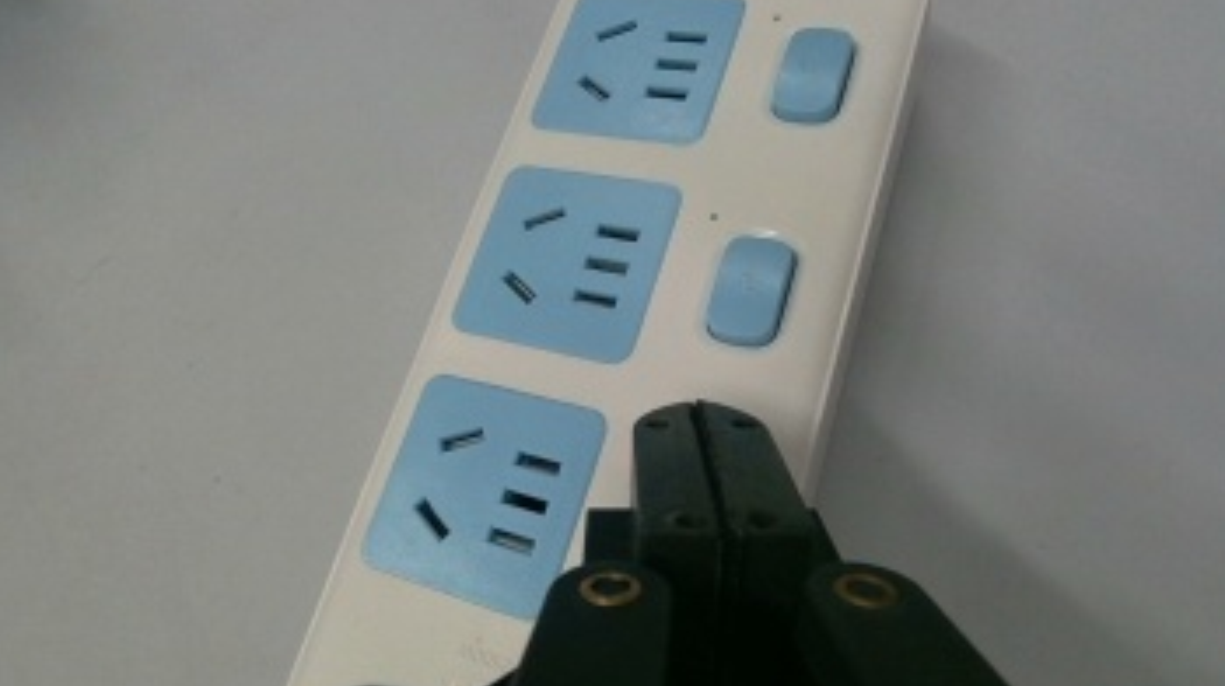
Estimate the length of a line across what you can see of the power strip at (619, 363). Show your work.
True size ≈ 7.0 cm
Edges: (443, 296), (825, 442)
Size in the image = √((825 − 443)² + (442 − 296)²) = 409 px
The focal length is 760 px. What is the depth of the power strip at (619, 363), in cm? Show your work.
Depth = focal length × true size / size in the image = 760 × 7.0 / 409 = 13.0 cm
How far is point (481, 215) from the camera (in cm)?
13.9
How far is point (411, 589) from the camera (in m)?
0.119
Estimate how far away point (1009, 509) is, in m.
0.128
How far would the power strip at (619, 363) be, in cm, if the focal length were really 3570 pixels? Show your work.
Depth = focal length × true size / size in the image = 3570 × 7.0 / 409 = 61.1 cm
